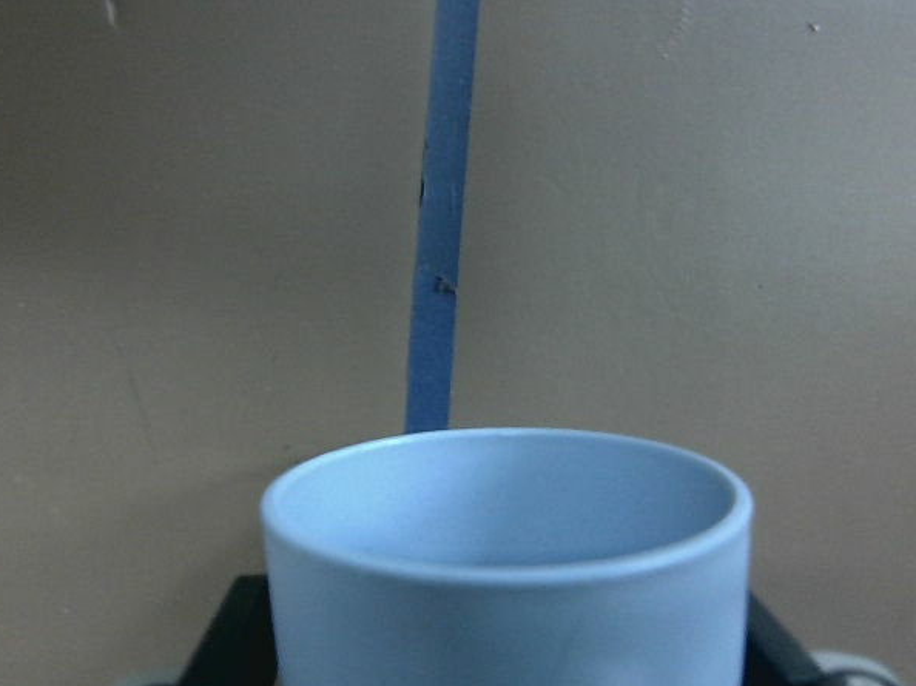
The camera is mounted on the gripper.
> lateral offset of the cup at pixel <551, 608> from the gripper fingers in millimeters? Digits only. Count right as positive.
6
